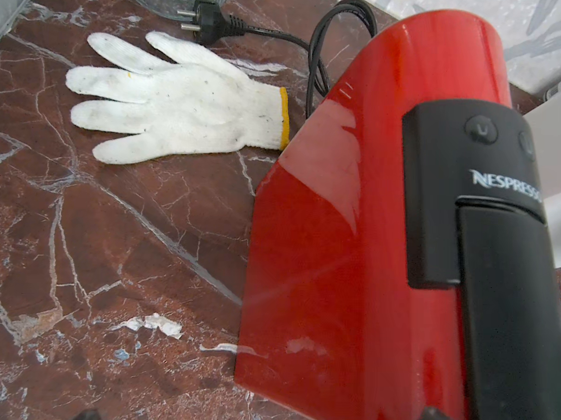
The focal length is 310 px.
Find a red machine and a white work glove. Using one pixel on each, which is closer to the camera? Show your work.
Red machine: at (401, 301), depth ~ 11.4 cm
White work glove: at (191, 106), depth ~ 30.8 cm
Compare the depths: 11.4 < 30.8
Closer: red machine
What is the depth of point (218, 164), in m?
0.310
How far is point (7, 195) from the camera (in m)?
0.252
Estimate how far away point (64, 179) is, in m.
0.267
